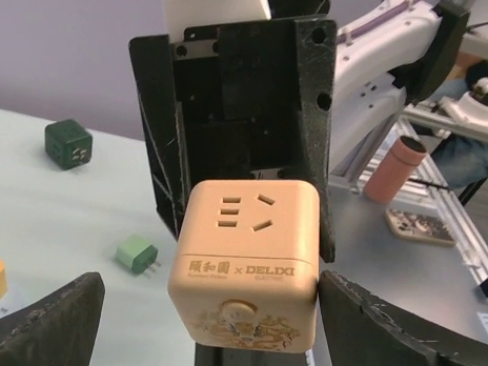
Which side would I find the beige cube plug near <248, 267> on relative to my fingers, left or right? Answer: In this image, the beige cube plug near <248, 267> sits on the gripper's right.
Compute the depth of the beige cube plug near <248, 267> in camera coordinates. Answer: Measured from the camera, the beige cube plug near <248, 267> is 149 millimetres away.
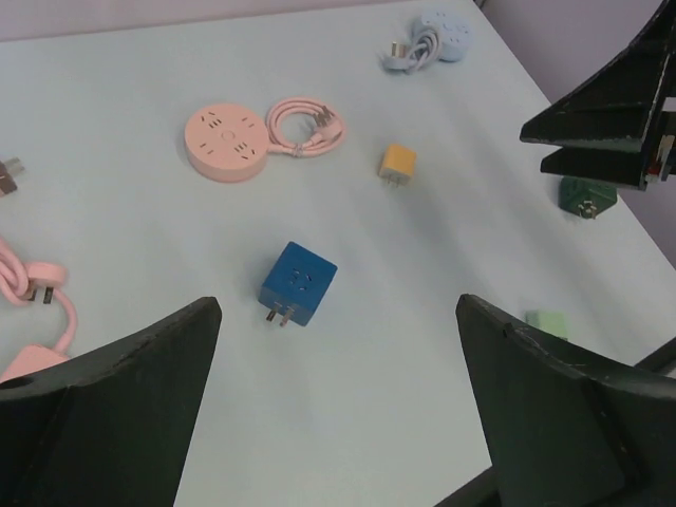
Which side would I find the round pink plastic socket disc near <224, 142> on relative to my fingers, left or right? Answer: In this image, the round pink plastic socket disc near <224, 142> sits on the gripper's left.
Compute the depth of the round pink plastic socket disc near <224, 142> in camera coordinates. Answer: Measured from the camera, the round pink plastic socket disc near <224, 142> is 500 millimetres away.
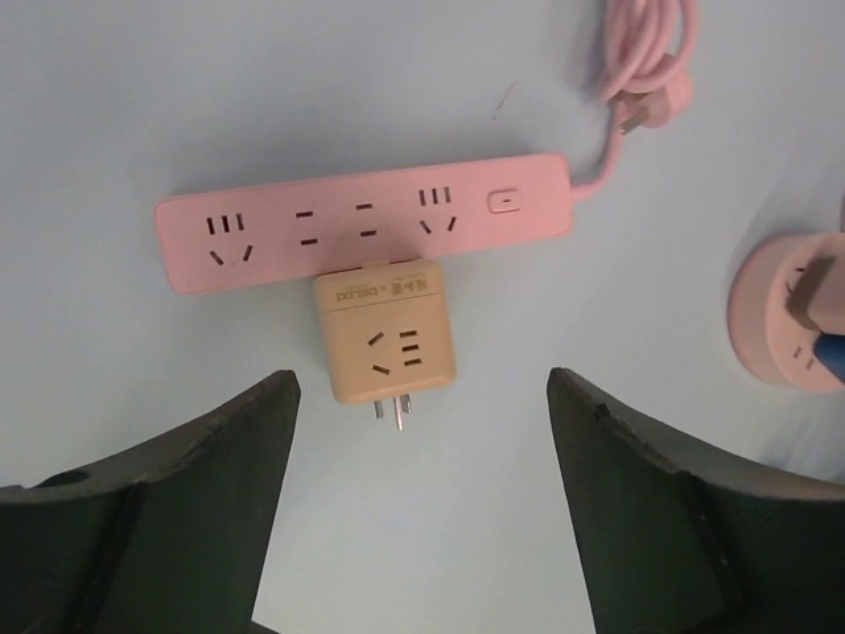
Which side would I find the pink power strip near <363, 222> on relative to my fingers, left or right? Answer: In this image, the pink power strip near <363, 222> sits on the gripper's left.
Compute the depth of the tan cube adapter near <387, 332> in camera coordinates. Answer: Measured from the camera, the tan cube adapter near <387, 332> is 223 millimetres away.
